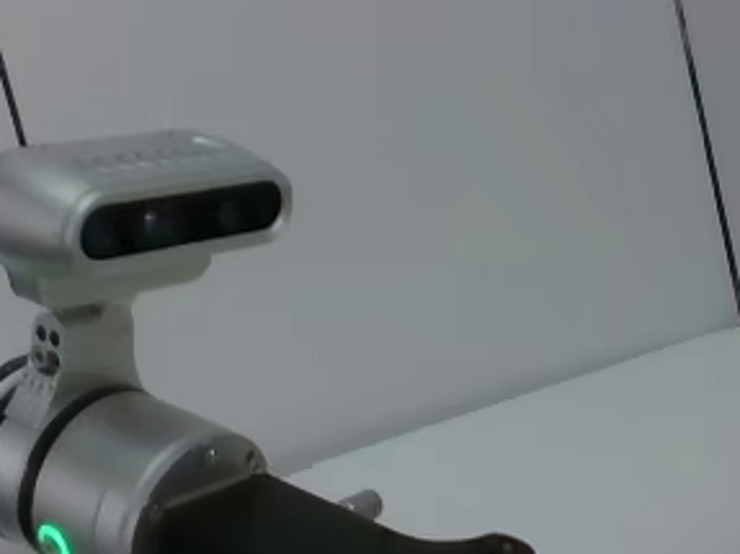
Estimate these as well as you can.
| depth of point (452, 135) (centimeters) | 92.2 |
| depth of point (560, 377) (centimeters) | 95.4 |
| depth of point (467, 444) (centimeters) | 86.8 |
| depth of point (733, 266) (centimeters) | 97.8 |
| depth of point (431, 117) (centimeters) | 91.8 |
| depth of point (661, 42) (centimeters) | 95.2 |
